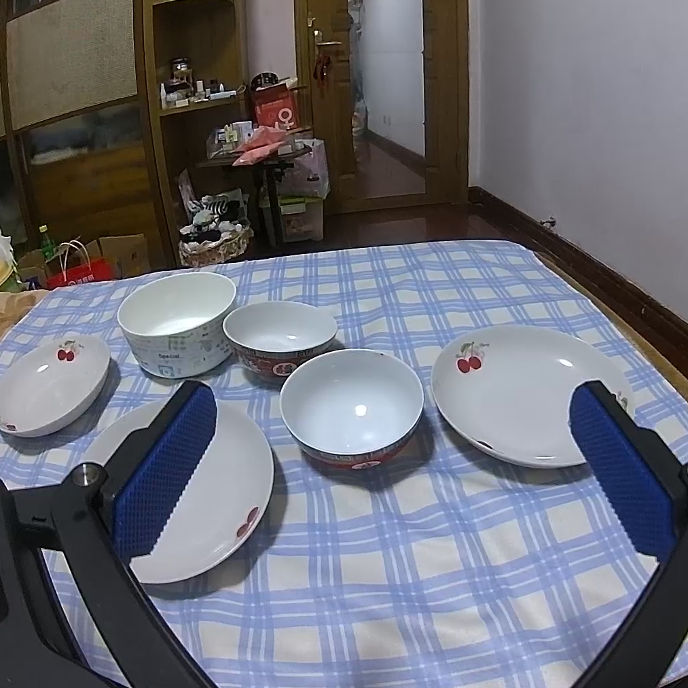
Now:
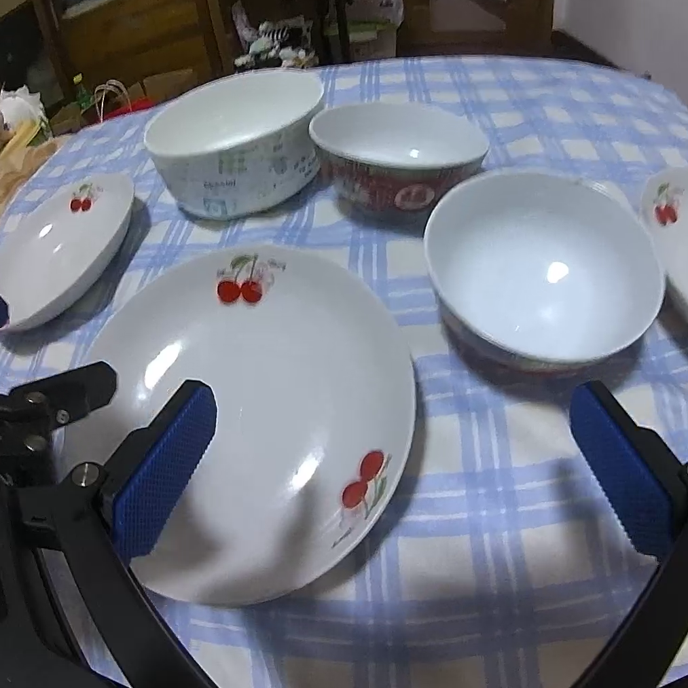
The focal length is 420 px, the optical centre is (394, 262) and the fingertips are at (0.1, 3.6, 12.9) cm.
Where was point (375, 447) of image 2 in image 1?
[255, 506]
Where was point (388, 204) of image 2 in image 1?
[270, 373]
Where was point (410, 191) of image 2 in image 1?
[281, 366]
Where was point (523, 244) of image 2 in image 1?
[346, 395]
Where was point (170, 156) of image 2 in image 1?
[136, 335]
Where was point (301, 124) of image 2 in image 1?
[219, 319]
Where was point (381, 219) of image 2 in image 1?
[270, 382]
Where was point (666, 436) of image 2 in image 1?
[438, 504]
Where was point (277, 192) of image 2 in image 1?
[206, 363]
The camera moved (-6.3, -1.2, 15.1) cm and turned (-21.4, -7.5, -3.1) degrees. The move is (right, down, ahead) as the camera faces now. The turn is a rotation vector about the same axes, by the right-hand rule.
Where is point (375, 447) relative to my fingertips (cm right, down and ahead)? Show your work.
Same point in image 1: (255, 506)
Lens distortion: too large to triangulate
Depth by eye ≈ 16.3 cm
Right of the camera ≈ -0.8 cm
Down from the camera ≈ 7.7 cm
Offset = (right, down, depth) - fingertips = (-0.8, 7.7, 16.3) - (0.1, 3.6, 12.9) = (-0.9, 4.1, 3.4) cm
Would the fingertips close on that exact spot? no
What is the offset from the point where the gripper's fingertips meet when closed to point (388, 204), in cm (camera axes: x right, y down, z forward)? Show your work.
Same point in image 1: (270, 373)
Lens distortion: too large to triangulate
Depth by eye ≈ 24.0 cm
Right of the camera = (x - centre x) · depth / focal length = (388 - 394) · 24.0 / 420 = -0.3 cm
Down from the camera = (y - centre y) · depth / focal length = (204 - 262) · 24.0 / 420 = -3.3 cm
Offset = (right, down, depth) - fingertips = (-0.3, -3.3, 24.0) - (0.1, 3.6, 12.9) = (-0.4, -6.9, 11.1) cm
Would the fingertips close on that exact spot? no
